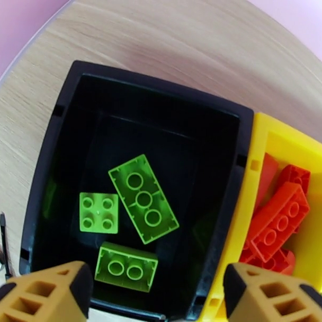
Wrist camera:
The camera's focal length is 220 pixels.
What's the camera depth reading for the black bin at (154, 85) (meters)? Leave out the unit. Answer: 0.125
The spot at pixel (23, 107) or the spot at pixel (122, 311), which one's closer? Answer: spot at pixel (122, 311)
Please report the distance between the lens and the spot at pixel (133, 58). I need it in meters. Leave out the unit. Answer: 0.207
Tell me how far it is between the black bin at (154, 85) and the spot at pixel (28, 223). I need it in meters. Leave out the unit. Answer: 0.111
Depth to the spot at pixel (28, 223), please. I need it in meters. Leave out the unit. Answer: 0.110
